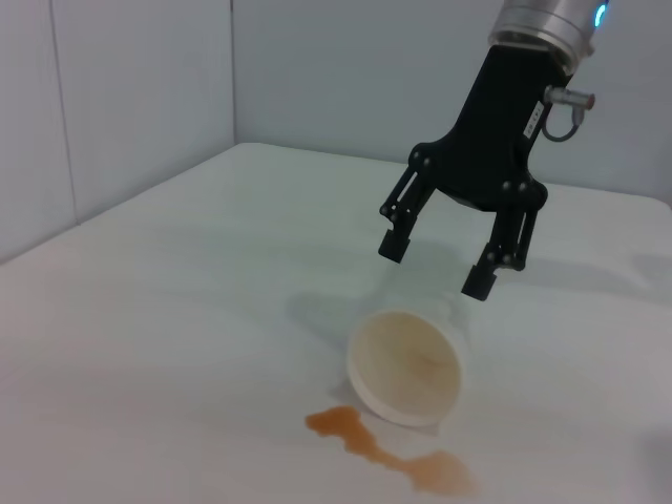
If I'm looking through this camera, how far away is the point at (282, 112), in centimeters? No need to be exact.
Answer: 92 cm or so.
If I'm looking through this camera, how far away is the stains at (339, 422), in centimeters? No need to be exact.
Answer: 38 cm or so.
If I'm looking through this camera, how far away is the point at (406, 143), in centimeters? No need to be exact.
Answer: 89 cm or so.
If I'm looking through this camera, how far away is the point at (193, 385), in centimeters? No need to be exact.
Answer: 40 cm or so.
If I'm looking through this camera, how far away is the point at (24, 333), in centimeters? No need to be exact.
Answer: 44 cm or so.
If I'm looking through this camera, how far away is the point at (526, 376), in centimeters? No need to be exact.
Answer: 44 cm or so.
